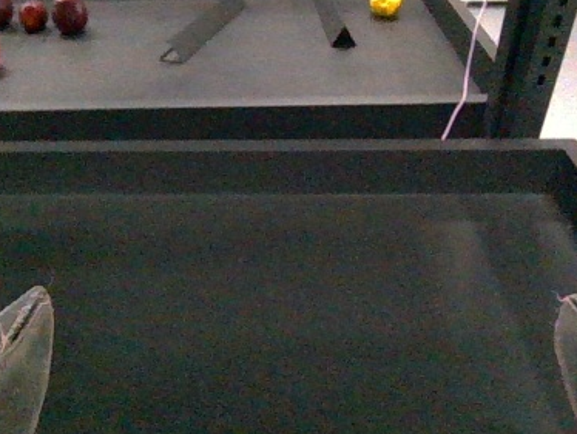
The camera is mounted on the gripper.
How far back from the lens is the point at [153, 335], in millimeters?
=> roughly 609 mm
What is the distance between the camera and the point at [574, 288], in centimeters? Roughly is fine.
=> roughly 69 cm
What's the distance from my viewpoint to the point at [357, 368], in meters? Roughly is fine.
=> roughly 0.59 m
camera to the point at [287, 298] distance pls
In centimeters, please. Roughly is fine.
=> roughly 66 cm
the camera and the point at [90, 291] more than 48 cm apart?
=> yes
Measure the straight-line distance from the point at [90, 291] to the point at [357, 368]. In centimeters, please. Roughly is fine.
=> roughly 29 cm
